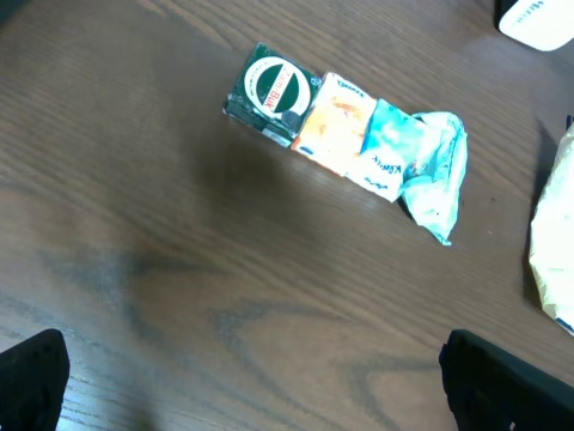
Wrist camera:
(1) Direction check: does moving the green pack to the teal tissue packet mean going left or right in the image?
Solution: Right
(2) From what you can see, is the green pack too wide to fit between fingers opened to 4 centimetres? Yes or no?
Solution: Yes
